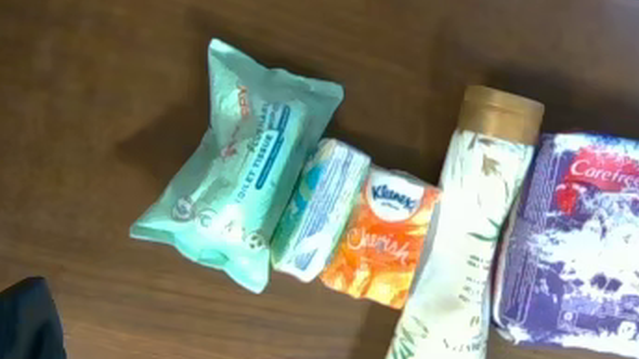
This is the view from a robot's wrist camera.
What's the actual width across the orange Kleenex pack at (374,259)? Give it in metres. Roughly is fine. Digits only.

0.04

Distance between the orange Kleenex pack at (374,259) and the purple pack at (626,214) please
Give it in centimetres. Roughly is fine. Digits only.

14

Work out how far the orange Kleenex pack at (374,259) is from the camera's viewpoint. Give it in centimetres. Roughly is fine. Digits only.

35

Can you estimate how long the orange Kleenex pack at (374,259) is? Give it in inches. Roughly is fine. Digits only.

3

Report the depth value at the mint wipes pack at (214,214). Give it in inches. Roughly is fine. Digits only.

13

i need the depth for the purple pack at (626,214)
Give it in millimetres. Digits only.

335

